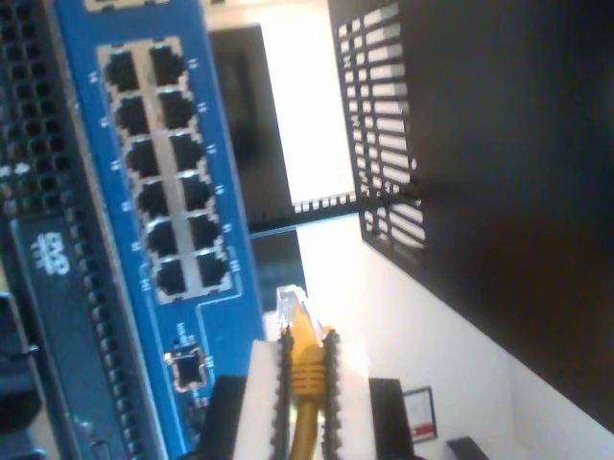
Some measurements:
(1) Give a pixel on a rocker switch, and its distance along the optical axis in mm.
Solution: rocker switch not visible
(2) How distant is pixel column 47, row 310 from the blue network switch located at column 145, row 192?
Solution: roughly 48 mm
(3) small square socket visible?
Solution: yes
